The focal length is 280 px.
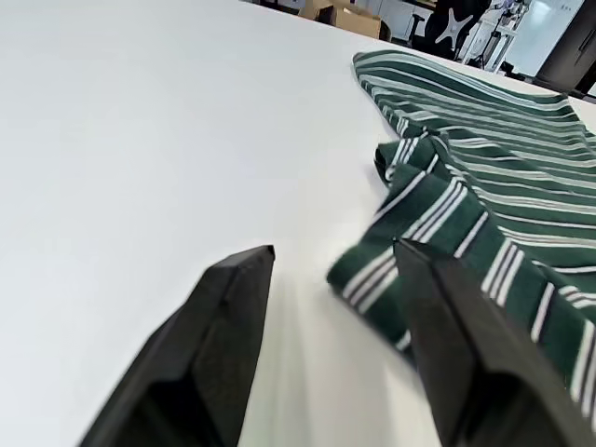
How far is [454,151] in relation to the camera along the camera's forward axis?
0.753ft

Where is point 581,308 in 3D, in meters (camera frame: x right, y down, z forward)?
(0.132, 0.034, 0.135)

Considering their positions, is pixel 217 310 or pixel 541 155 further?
pixel 541 155

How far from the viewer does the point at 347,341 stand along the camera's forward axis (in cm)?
10.8

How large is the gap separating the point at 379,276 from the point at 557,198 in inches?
7.59

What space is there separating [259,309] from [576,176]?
1.082 ft

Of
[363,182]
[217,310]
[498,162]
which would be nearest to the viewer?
[217,310]

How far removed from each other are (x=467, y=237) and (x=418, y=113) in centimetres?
17.1

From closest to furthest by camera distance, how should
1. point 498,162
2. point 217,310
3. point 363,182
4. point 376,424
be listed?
point 217,310 < point 376,424 < point 363,182 < point 498,162

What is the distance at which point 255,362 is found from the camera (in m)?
0.080

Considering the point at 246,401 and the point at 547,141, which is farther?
the point at 547,141

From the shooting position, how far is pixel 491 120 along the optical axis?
1.024 feet

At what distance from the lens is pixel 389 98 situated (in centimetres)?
27.1

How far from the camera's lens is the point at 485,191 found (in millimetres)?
199

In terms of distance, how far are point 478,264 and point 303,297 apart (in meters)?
0.086

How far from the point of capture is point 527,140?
0.302 m

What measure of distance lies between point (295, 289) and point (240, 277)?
0.046 m

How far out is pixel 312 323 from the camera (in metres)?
0.108

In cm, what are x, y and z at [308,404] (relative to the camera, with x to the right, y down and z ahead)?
(0.0, 5.4, 9.2)

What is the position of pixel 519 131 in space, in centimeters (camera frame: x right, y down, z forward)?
(23.1, -11.8, 31.1)

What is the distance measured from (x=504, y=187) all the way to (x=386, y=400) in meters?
0.186

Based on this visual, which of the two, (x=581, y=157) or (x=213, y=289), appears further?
(x=581, y=157)

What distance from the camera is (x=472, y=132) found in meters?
0.262
